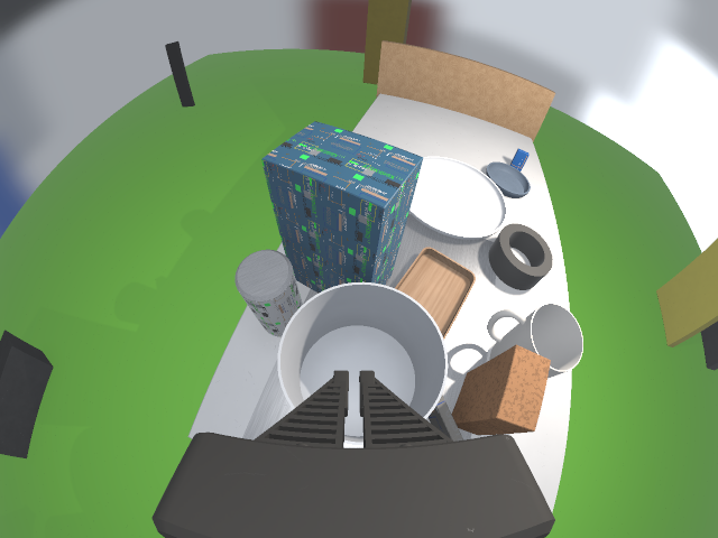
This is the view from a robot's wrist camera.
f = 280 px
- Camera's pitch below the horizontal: 58 deg
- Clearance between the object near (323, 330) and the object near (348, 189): 0.3 inches
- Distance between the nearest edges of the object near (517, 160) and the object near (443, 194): 5.6 inches
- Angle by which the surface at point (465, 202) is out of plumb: 90 deg
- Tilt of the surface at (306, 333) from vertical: 1 deg
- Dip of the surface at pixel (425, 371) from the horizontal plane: 89 deg
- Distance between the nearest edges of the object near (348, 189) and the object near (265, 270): 1.0 inches
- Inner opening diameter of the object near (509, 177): 4.3 inches
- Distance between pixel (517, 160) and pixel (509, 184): 3.5 inches
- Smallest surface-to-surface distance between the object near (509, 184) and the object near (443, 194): 0.3 inches
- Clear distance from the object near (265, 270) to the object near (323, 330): 1.0 inches
